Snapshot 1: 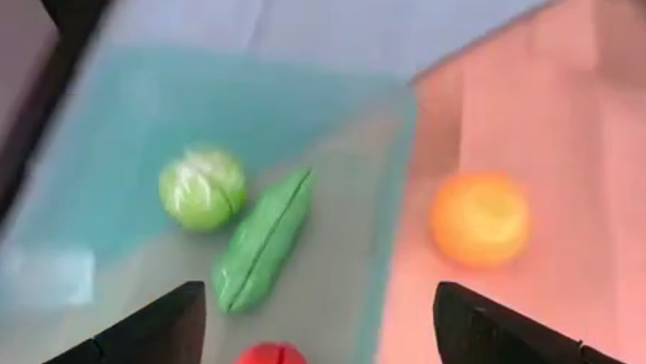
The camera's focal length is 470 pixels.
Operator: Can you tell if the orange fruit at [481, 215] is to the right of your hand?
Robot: Yes.
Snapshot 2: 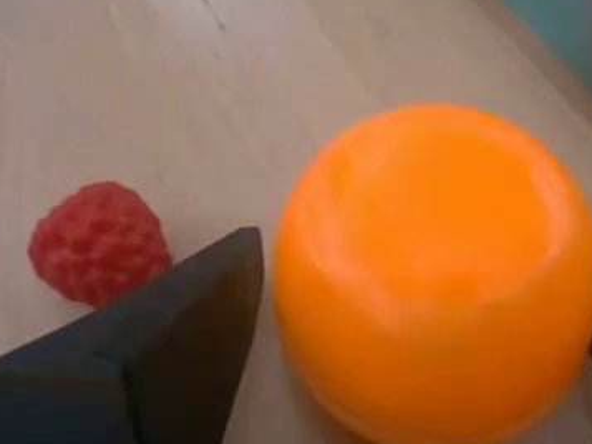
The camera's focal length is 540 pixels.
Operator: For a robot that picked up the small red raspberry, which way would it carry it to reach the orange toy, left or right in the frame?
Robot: Right.
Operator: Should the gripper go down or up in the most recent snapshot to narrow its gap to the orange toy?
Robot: Up.
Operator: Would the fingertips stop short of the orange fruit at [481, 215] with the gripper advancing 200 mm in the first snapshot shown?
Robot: No.
